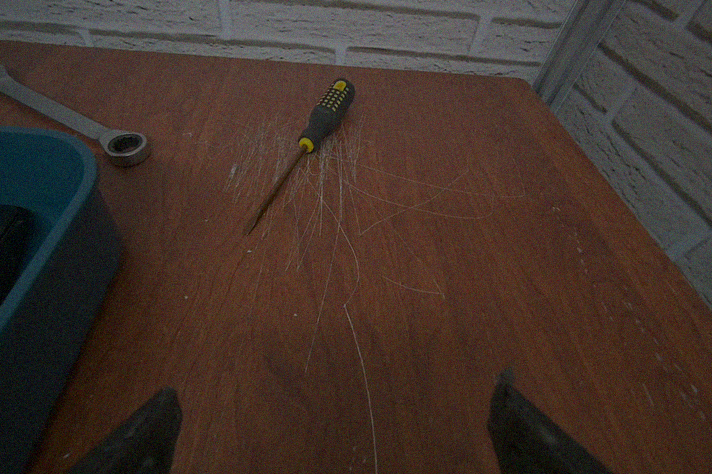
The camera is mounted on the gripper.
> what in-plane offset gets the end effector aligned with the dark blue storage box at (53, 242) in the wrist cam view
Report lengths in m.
left: 0.109 / up: 0.032
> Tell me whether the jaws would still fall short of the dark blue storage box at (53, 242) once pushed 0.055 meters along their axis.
no
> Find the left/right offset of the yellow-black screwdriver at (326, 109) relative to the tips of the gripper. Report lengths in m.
left: 0.017
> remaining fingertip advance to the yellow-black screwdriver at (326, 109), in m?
0.233
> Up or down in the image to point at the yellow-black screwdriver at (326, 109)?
up
